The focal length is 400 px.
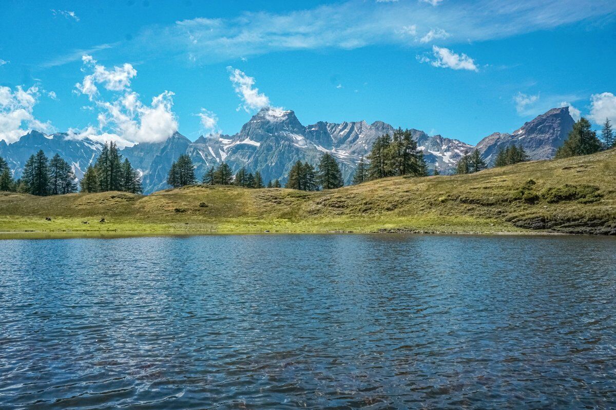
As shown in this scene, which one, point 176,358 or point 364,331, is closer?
point 176,358

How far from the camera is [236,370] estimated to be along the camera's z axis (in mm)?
12297

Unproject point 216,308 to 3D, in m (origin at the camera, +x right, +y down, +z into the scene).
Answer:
(-4.57, 5.17, 20.06)

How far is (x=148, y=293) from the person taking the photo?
23.5 meters

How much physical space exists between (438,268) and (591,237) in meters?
44.4

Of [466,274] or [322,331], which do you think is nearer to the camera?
[322,331]

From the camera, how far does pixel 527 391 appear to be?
10875mm

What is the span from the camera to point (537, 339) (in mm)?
15008

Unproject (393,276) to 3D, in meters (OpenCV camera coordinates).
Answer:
(6.28, 5.25, 29.25)

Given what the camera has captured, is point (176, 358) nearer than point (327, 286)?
Yes

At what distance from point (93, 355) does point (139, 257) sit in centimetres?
2893

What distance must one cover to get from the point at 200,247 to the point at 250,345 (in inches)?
1542

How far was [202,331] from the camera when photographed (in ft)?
53.4

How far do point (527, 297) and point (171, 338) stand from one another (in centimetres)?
1849

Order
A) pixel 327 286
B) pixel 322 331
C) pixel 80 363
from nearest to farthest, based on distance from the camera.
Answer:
pixel 80 363
pixel 322 331
pixel 327 286

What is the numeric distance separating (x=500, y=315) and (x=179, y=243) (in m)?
47.7

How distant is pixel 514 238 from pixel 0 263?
6422 cm

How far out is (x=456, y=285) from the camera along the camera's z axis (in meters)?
25.5

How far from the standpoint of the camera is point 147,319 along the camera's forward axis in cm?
1819

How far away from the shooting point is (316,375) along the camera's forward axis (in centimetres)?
1195

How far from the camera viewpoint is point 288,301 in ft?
70.0

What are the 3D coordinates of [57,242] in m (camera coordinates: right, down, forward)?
(-35.81, 5.35, 57.16)

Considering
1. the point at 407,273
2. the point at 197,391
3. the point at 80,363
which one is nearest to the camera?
the point at 197,391
